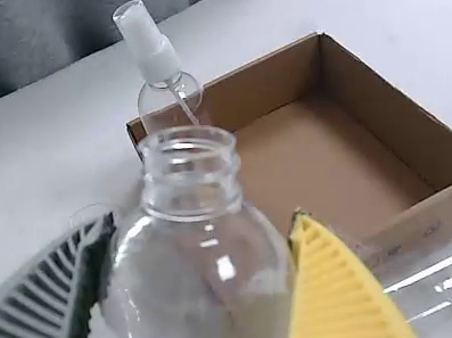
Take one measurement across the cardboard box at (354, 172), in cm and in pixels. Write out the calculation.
True size: about 15.9 cm
Opposite edges: (228, 74), (441, 239)
Apparent size = sqrt((441 - 228)^2 + (239 - 74)^2) = 269 px
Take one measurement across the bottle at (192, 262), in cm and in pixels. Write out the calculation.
True size: about 3.8 cm
Opposite edges: (111, 262), (287, 262)
Apparent size = 287 - 111 = 176 px
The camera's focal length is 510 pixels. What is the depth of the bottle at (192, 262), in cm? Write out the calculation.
Distance = focal length * true size / apparent size = 510 * 3.8 / 176 = 11.0 cm
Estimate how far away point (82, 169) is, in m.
0.394
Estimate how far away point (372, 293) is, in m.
0.095
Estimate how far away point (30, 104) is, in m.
0.463
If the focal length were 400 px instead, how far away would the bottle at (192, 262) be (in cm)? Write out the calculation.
Distance = focal length * true size / apparent size = 400 * 3.8 / 176 = 8.6 cm
